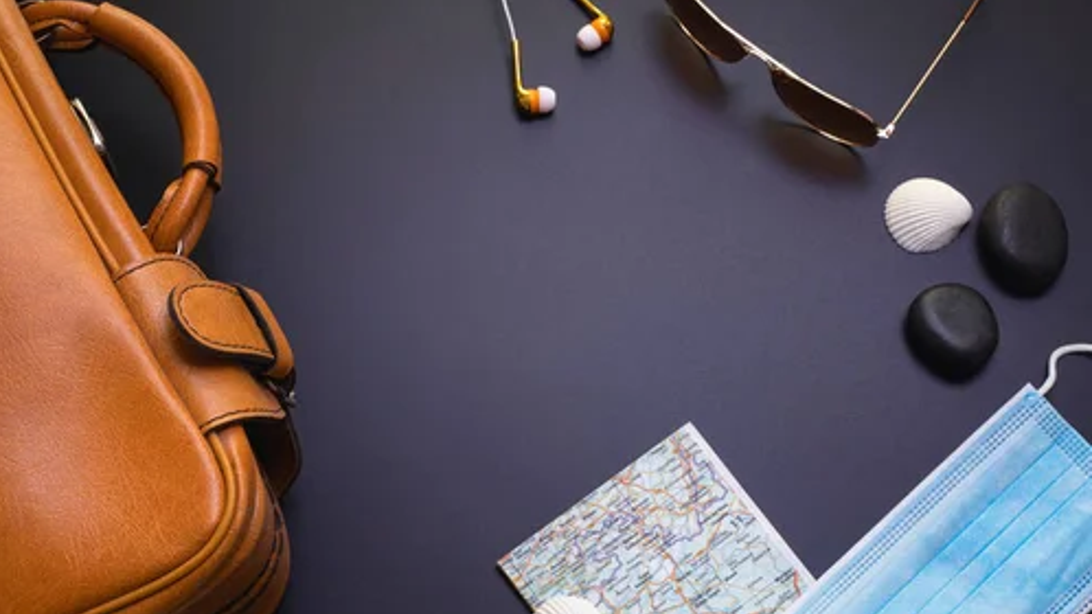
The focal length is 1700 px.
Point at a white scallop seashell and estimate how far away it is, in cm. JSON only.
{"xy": [926, 213], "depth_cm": 81.4}
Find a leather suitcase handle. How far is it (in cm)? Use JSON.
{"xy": [176, 88], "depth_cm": 73.8}
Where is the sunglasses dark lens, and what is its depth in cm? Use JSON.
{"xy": [825, 112], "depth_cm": 81.4}
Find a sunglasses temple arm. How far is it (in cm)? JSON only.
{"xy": [948, 44], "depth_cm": 85.0}
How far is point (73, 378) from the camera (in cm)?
65.3
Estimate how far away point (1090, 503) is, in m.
0.79
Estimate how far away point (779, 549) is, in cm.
78.9
